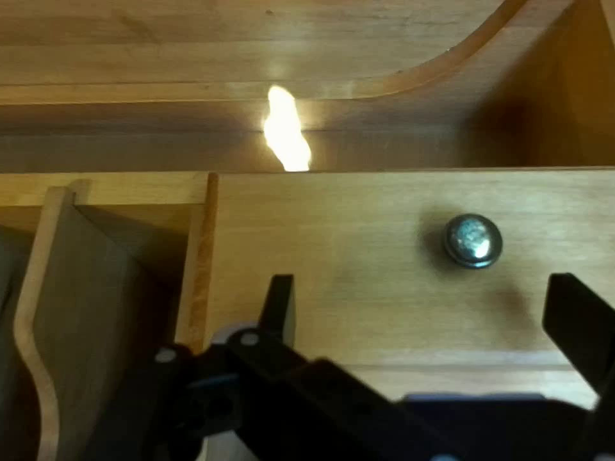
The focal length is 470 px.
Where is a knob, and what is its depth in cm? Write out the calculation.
Location: (473, 239)
Endpoints: (443, 241), (502, 241)
Span in the image = 502 - 443 = 59 px
Actual span ≈ 2.1 cm
Depth = focal length × actual span / span in the image = 470 × 2.1 / 59 = 16.7 cm
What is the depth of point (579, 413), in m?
0.09
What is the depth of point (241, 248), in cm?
18.8
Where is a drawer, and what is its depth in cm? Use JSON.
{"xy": [111, 263], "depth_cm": 26.4}
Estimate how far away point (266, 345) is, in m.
0.11
